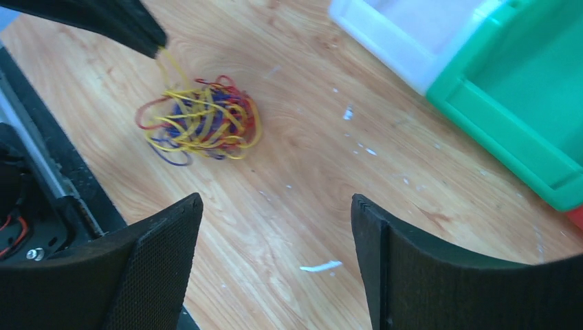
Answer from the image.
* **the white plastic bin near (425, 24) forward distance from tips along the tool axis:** 20 cm
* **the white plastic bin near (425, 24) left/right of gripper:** Right
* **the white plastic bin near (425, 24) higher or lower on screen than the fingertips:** Higher
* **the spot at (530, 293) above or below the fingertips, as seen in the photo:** Below
